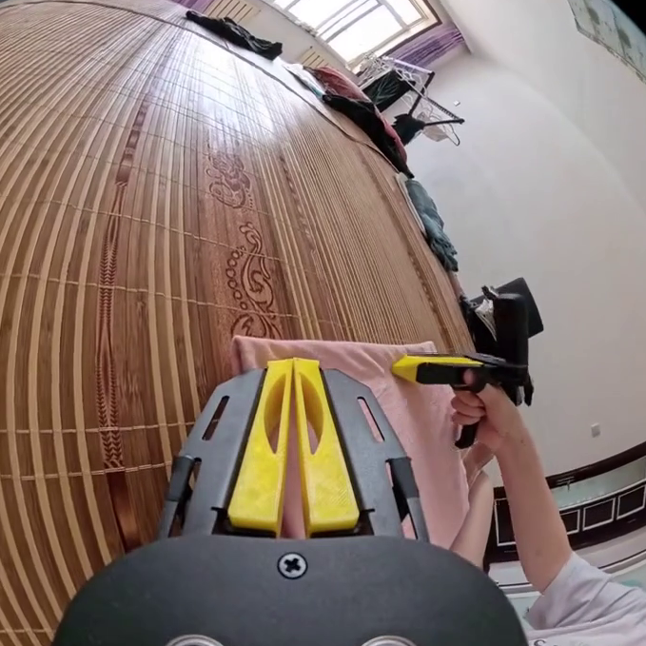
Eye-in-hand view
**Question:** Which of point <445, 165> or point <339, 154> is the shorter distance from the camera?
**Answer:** Point <339, 154>

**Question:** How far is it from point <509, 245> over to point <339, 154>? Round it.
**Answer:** Approximately 306 centimeters

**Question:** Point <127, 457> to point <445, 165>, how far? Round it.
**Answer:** Approximately 443 centimeters

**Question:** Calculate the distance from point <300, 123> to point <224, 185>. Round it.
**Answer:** Approximately 53 centimeters

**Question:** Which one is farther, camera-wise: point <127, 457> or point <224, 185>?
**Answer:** Point <224, 185>

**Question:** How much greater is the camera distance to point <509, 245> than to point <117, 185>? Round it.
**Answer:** Approximately 264 centimeters

